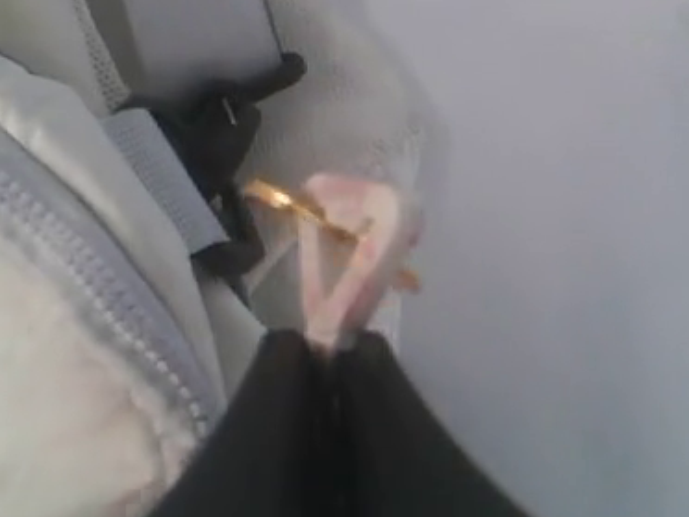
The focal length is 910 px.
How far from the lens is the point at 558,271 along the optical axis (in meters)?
0.249

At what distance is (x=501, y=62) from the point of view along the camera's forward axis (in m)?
0.265

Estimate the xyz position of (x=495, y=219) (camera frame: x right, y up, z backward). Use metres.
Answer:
(0.042, 0.011, -0.255)

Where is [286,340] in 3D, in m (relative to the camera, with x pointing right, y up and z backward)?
(-0.007, -0.010, -0.116)

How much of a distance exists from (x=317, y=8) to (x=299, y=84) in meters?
0.027

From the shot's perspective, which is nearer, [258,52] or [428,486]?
[428,486]

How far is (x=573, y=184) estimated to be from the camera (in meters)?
0.253

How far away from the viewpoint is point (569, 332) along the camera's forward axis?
0.804 ft

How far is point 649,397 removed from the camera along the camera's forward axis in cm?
23.8

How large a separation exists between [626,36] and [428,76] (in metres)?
0.057

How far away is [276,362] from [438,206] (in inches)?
6.20

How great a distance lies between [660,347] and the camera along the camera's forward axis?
0.788 feet

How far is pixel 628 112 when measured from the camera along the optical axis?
0.837ft

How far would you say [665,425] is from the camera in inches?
9.29

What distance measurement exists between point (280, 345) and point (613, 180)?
0.536 ft

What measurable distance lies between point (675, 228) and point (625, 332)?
3.1cm

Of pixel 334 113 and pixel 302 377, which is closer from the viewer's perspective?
pixel 302 377

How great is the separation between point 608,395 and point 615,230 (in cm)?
4.3

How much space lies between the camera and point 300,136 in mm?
254

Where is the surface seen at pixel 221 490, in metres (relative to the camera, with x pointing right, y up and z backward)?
(-0.011, -0.020, -0.083)

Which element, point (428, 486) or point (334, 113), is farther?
point (334, 113)
